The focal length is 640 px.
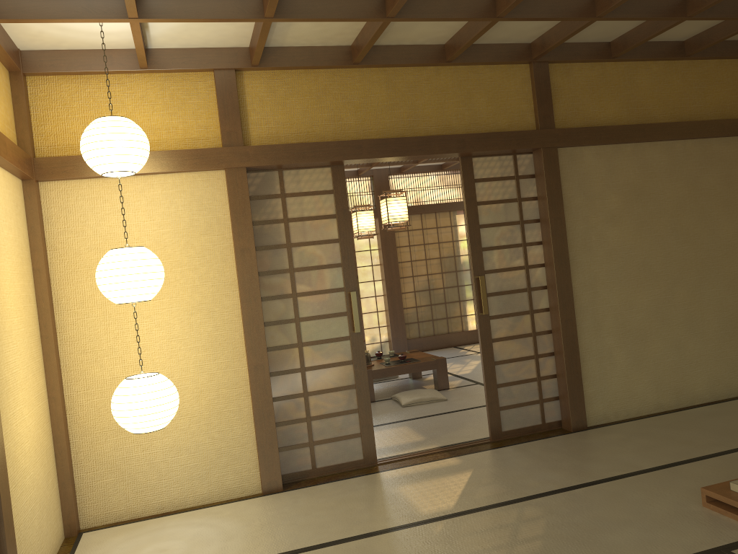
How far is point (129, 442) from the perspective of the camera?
4173 millimetres

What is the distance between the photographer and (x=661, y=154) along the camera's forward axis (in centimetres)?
533

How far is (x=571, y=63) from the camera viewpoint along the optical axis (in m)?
5.11

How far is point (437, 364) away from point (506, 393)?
2084 millimetres

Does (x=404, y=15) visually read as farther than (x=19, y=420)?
Yes

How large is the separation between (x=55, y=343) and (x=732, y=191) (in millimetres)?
5450

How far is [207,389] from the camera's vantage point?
4313mm

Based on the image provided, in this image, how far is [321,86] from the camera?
15.0 feet

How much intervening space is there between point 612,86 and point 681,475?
3075 mm

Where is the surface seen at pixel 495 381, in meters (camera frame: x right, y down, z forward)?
(0.99, 0.82, 5.02)

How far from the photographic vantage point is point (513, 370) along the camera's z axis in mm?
5073

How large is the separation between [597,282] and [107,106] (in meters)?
3.85

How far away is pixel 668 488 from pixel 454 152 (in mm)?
2629

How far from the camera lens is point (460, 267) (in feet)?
34.8

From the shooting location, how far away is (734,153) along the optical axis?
18.2 ft

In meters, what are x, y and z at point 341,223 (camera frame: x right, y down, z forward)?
(-0.20, -0.39, 4.70)

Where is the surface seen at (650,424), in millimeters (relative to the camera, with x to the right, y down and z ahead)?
(2175, 1139, 4939)

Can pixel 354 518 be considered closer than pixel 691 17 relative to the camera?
Yes

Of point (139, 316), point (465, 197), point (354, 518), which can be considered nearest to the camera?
point (354, 518)

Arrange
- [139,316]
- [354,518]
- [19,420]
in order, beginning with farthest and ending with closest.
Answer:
[139,316], [354,518], [19,420]

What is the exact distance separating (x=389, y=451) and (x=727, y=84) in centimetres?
426

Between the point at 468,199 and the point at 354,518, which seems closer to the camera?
the point at 354,518

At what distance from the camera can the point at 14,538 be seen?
2.83 m
